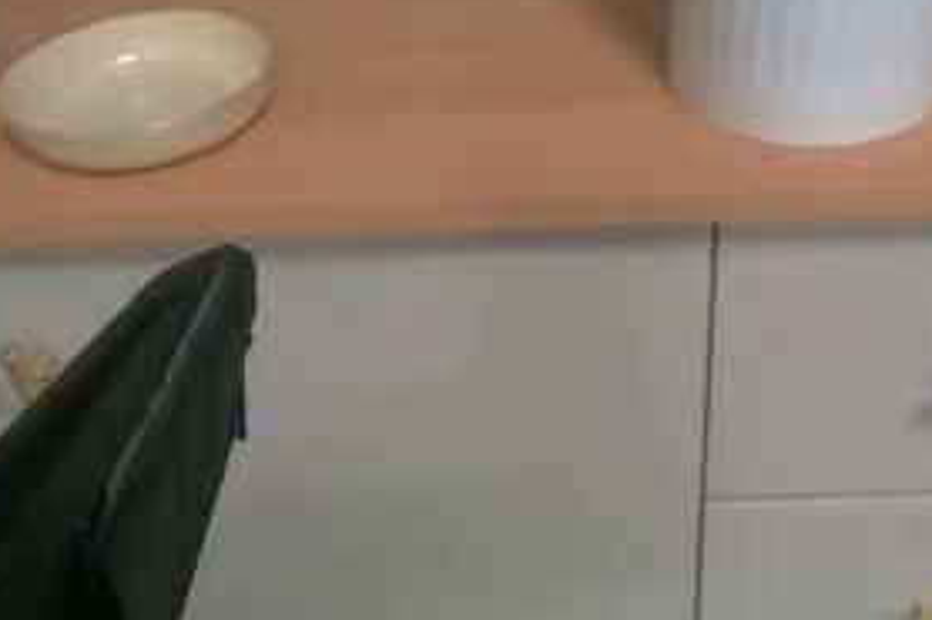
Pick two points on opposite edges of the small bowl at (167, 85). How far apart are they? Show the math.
Real size ≈ 11.6 cm
Edges: (5, 118), (268, 66)
Apparent size = √((268 − 5)² + (118 − 66)²) = 268 px
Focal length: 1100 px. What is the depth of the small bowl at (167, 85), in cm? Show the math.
Distance from the camera = focal length × real size ÷ apparent size = 1100 × 11.6 ÷ 268 = 47.6 cm
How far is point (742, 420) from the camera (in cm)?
55.1
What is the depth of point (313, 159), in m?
0.464
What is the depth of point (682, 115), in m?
0.486
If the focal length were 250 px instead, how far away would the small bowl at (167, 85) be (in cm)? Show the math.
Distance from the camera = focal length × real size ÷ apparent size = 250 × 11.6 ÷ 268 = 10.8 cm
